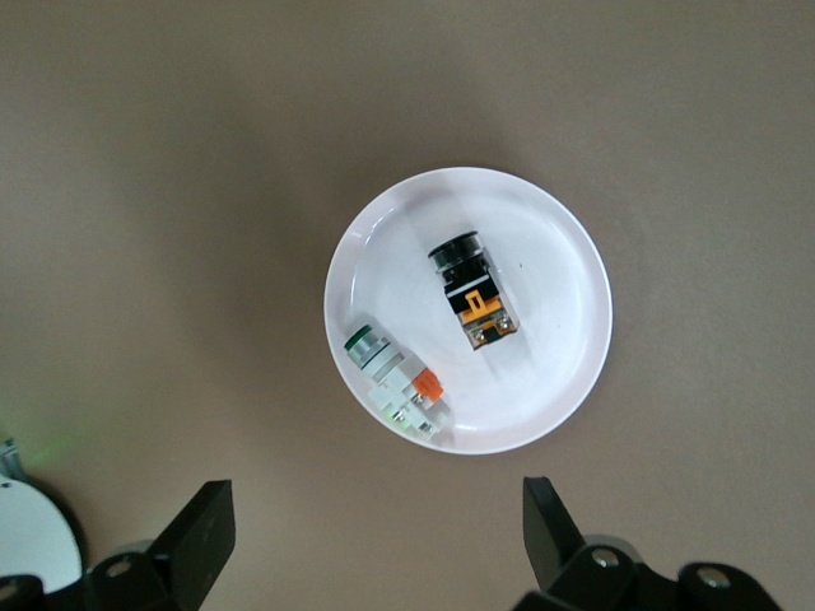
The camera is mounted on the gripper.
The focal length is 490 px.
Q1. If the hand keeps moving straight where it points, how far until the fingertips are level with the plate at 560,274 in m? Roughly is fine.
A1. 0.15

Q2. what's the side-to-side gap from the fingers to the plate at 560,274
Give it in m. Roughly is fine. Use signs: + is right.
A2. +0.11

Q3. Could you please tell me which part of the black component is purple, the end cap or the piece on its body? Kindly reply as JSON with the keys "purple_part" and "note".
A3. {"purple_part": null, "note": "No part of the black component is purple; its end cap is black and the coloured piece on its body is orange."}

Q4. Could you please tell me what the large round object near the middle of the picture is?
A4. A white plate.

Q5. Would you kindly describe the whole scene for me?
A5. Two push-button style components, one mostly black and one mostly white, rest on a white plate on a plain brownish surface. Black gripper jaws reach in from the bottom of the picture, and part of a pale, rounded object shows at the lower left.

